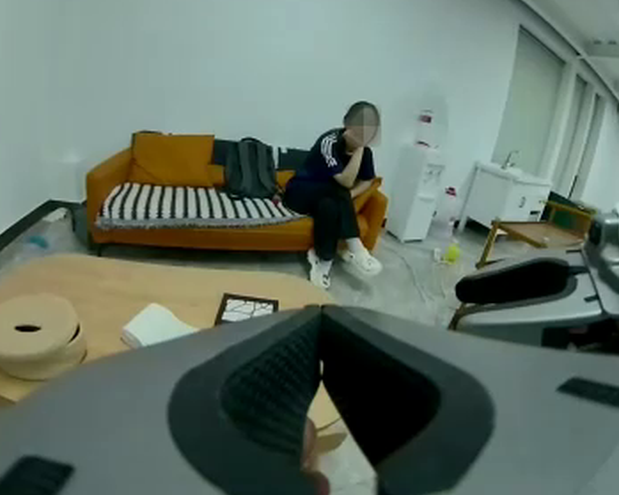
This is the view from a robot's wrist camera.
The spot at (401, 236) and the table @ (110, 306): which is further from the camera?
The spot at (401, 236).
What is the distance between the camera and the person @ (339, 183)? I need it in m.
~1.399 metres.
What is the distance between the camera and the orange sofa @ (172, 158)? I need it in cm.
~151.2 centimetres.
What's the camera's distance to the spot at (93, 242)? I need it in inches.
~52.3 inches.
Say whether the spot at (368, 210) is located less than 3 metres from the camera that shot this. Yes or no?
Yes.
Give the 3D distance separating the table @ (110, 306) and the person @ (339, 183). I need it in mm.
~1148 millimetres.
